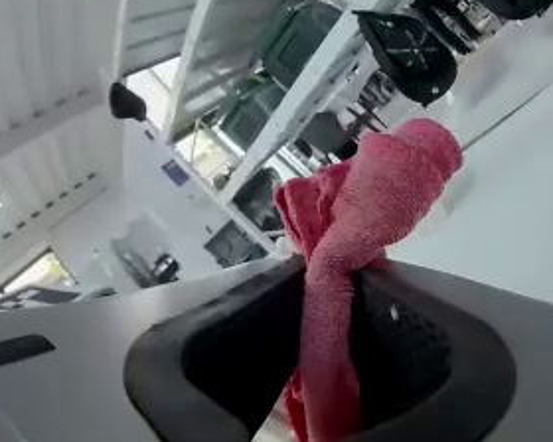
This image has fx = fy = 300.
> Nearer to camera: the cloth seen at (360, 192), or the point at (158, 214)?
The cloth seen at (360, 192)
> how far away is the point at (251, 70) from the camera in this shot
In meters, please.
Approx. 1.538 m
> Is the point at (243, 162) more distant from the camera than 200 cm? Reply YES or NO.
NO
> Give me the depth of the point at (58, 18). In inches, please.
Approx. 67.0 in
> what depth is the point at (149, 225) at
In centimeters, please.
Approx. 441.0 cm
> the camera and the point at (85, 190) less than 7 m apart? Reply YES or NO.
YES
